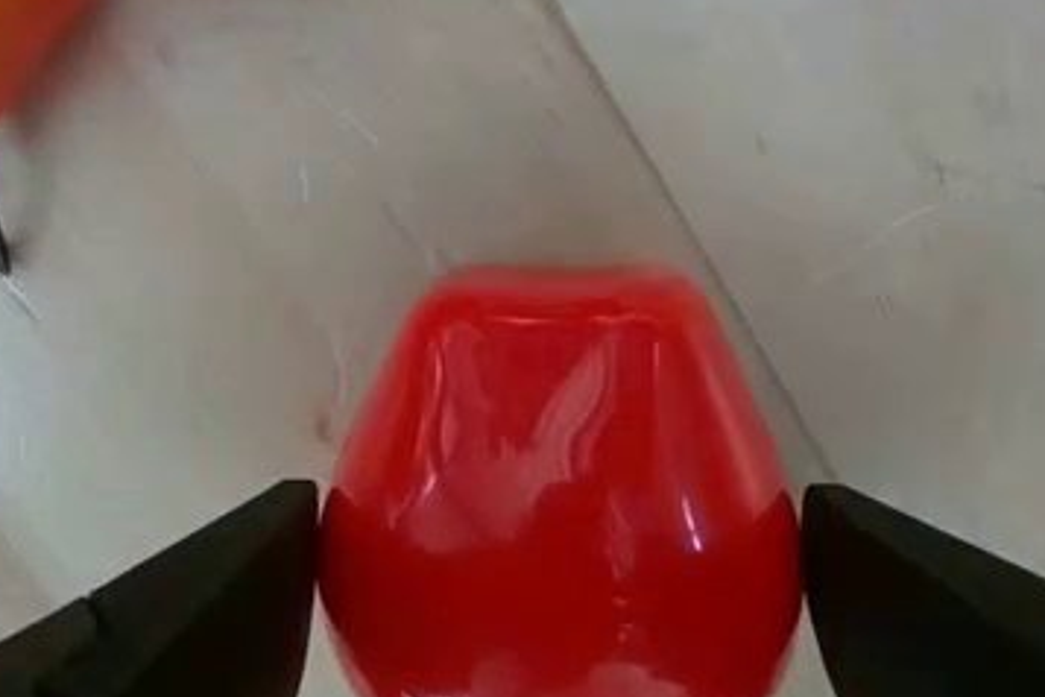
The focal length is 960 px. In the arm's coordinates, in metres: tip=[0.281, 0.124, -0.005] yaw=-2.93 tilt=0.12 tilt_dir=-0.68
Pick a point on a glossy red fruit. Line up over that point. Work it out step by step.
Glossy red fruit: at (560, 531)
Spot straight below the gripper: (567, 523)
Error right in the image ≈ -0.002 m
Error up in the image ≈ 0.006 m
Image right, in the arm's axes = (cos(yaw), sin(yaw)) = (cos(-2.93), sin(-2.93)) = (-0.978, -0.210)
Image up, in the arm's axes = (-sin(yaw), cos(yaw)) = (0.210, -0.978)
Move = error right × image right + error up × image up = -0.002 × (-0.978, -0.210) + 0.006 × (0.210, -0.978) = (0.003, -0.005) m
Target = tip + move = (0.281, 0.124) + (0.003, -0.005) = (0.284, 0.119) m
Length of the move = √(0.003² + (-0.005)²) = 0.006 m
Lined up to begin with (within 0.02 m)? 0.006 < 0.02, so yes
